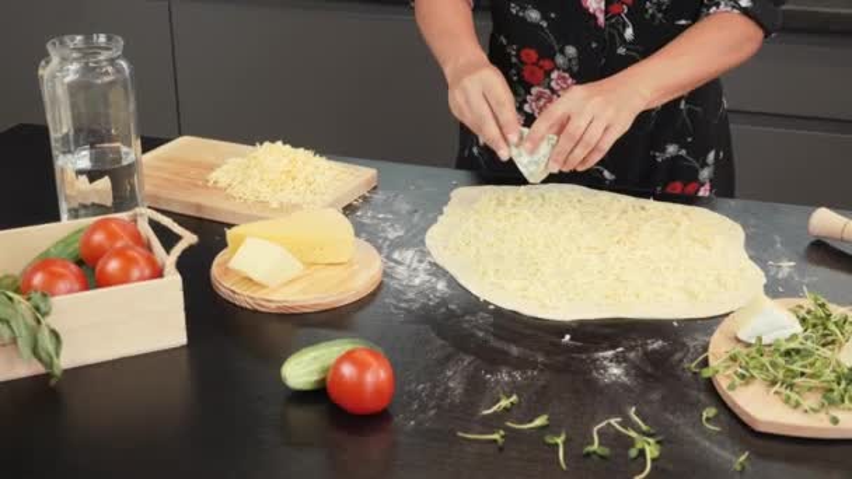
The microgreen sprout at (486, 437) and the yellow cheese wedge at (303, 235): which is further from the camera?
Farther: the yellow cheese wedge

Report the point-to-point distance between the glass jar at (91, 125) and the microgreen sprout at (486, 437). In m, please. Round it.
Best guess: 0.8 metres.

How far are the cucumber at (317, 363) and the rolled pizza dough at (592, 255) from each other? In m, please. Round it.
Approximately 0.5 metres.

What's the length of the vector from the yellow cheese wedge at (303, 235) to the red tomato at (360, 381)? In m, please. Round it.
roughly 0.3 metres

I'm trying to tell which is farther from the camera, the rolled pizza dough or the cucumber at (317, 363).
It would be the rolled pizza dough.

How far would I have to move to get from point (777, 269) to point (559, 146) in a straight line? In m, please. Round it.
Somewhere around 0.3 metres.

